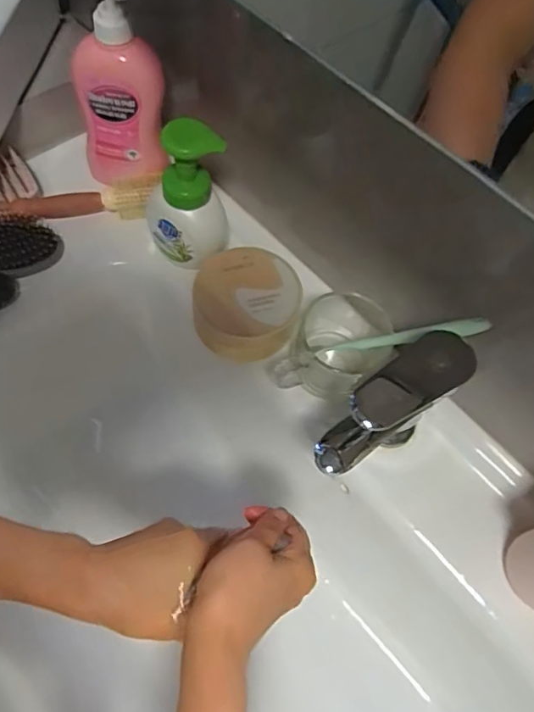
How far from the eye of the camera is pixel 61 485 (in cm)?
56.1

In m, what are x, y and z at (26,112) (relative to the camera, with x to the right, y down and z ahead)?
(-0.275, -0.278, 0.582)

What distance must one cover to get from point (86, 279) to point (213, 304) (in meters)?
0.170

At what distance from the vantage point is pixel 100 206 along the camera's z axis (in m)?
0.574

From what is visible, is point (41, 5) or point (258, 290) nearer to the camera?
point (258, 290)

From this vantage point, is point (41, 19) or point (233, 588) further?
point (41, 19)

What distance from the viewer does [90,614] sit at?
0.334 meters

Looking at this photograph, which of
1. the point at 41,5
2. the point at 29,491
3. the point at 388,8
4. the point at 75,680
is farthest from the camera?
the point at 388,8

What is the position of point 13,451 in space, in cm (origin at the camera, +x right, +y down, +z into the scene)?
(-26.5, 9.9, 54.3)

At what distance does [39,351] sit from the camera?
54.6 centimetres

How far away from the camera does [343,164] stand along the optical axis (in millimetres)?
568

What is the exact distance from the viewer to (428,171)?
51.8 cm

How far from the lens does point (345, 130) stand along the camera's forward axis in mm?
560

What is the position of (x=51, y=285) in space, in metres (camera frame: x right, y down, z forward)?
(-0.235, -0.077, 0.562)

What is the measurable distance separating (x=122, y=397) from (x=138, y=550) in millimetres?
246

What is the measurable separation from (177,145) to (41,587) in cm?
34.5

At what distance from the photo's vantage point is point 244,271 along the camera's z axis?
52.3 centimetres

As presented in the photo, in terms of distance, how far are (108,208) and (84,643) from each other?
1.416ft

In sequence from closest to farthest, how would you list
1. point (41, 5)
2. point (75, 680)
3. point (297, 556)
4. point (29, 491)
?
point (297, 556), point (75, 680), point (29, 491), point (41, 5)

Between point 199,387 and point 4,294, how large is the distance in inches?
8.86

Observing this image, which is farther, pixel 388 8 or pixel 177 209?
pixel 388 8

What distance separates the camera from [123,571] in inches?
13.63

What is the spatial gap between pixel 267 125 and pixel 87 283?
0.272m
